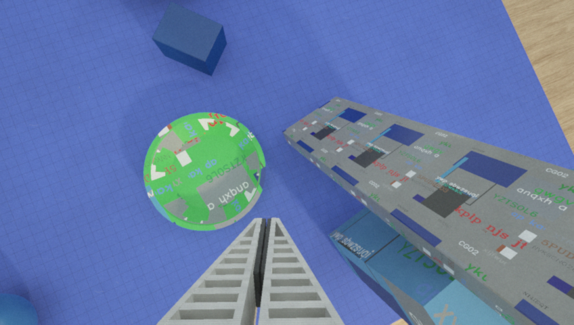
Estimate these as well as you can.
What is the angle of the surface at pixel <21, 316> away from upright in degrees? About 0 degrees.
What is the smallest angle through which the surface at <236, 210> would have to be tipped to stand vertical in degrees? About 40 degrees.
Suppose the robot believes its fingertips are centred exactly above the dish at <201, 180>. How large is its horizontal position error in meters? About 0.060 m.
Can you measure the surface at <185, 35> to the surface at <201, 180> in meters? About 0.126 m.
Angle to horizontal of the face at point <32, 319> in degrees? About 71 degrees.
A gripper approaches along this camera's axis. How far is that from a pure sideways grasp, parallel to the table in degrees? About 82 degrees.
